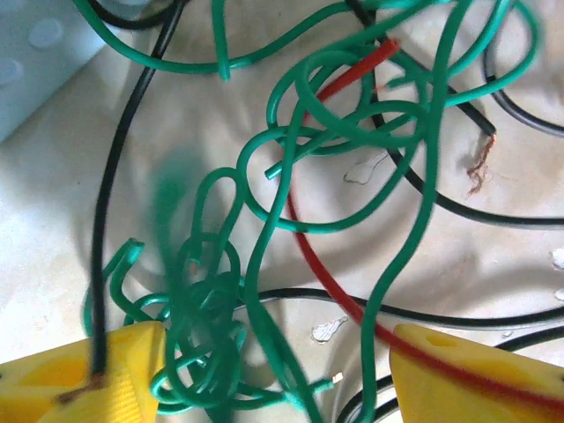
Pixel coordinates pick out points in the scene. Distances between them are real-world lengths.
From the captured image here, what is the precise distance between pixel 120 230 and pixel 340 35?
0.095 metres

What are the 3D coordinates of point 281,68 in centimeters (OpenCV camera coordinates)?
(0.2, -4.8, 11.3)

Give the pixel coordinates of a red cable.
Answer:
[327,281]

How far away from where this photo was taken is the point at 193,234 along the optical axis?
0.352 feet

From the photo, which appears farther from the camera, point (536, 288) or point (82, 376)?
point (536, 288)

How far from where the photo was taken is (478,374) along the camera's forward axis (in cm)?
7.0

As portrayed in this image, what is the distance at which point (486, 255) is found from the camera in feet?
0.366

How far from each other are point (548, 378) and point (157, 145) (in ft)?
0.370

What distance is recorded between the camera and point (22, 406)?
60mm

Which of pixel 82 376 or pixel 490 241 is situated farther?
pixel 490 241

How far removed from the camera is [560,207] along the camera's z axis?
11.3 centimetres

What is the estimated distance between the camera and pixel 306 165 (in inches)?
4.38

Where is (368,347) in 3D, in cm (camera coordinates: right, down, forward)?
(2.6, 3.8, 9.9)

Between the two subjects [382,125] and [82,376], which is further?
[382,125]

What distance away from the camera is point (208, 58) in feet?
0.368

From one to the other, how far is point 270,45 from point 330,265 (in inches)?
2.89

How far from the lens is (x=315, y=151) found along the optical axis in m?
0.110

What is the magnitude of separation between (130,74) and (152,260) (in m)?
0.060
